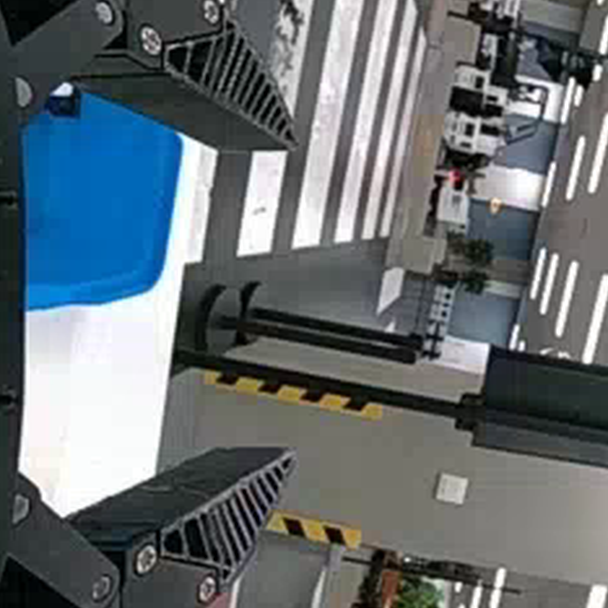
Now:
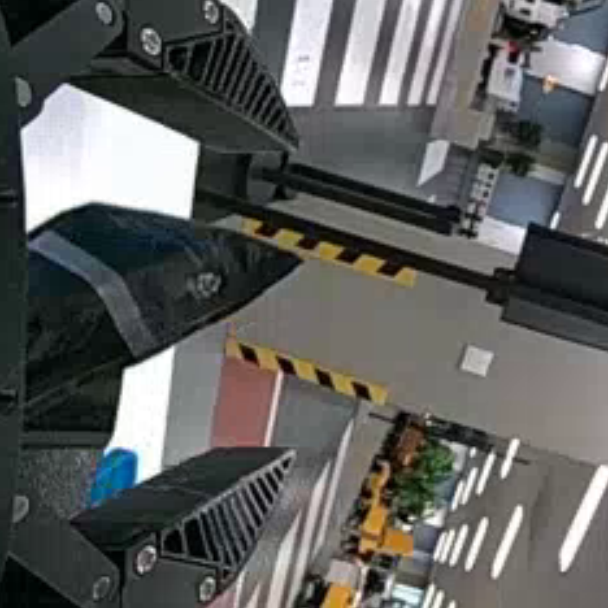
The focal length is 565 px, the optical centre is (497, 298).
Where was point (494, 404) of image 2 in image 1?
[476, 532]
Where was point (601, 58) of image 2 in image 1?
[540, 178]
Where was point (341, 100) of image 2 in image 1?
[298, 242]
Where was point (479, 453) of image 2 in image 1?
[465, 587]
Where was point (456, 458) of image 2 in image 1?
[440, 596]
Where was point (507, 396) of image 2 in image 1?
[487, 522]
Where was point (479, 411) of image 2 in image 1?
[460, 542]
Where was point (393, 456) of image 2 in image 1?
[372, 602]
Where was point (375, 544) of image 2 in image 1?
out of view
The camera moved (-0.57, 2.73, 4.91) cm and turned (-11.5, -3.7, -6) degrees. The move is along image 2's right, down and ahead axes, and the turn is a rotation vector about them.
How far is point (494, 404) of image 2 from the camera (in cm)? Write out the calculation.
Same point in image 1: (476, 532)
Lens distortion: small
With the camera's turn undone = (476, 532) rotated by (11.5, 3.7, 6) degrees = (496, 406)
Disparity in x = 496 - 494 = 2 px, too small to triangulate
Depth ≈ 255.0 cm
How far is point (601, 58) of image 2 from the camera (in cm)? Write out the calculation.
Same point in image 1: (540, 178)
Lens distortion: small
With the camera's turn undone = (540, 178) rotated by (11.5, 3.7, 6) degrees = (601, 59)
Disparity in y = 59 - 58 = 1 px, too small to triangulate
Depth ≈ 876.4 cm
